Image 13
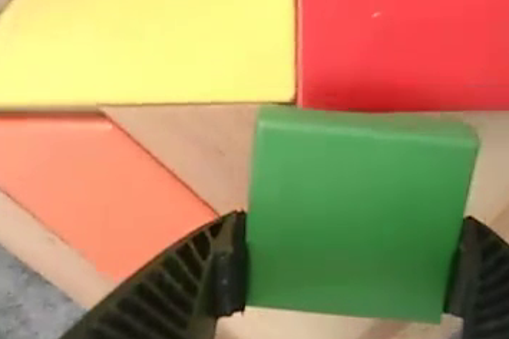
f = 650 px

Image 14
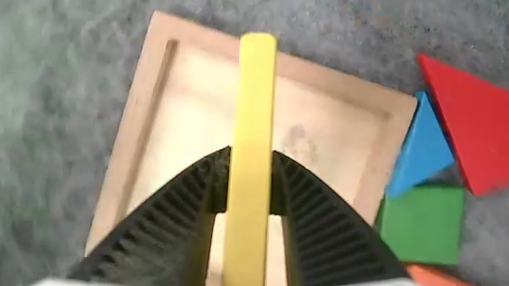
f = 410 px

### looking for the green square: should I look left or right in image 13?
right

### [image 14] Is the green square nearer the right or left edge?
right

